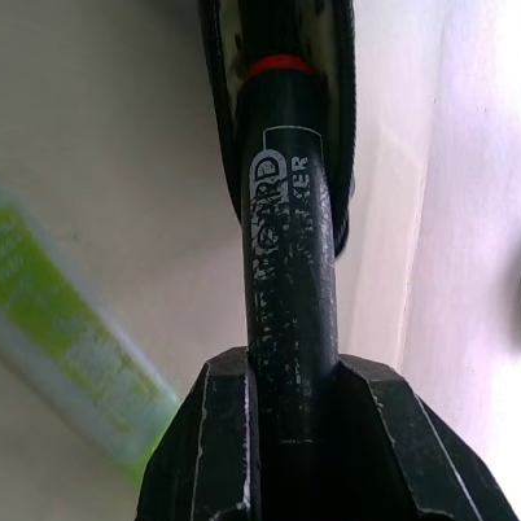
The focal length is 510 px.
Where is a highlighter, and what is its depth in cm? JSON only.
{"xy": [39, 318], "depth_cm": 12.6}
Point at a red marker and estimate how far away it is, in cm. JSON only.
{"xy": [287, 277], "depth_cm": 9.2}
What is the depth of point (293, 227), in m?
0.095
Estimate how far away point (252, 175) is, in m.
0.103
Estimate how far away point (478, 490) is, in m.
0.061
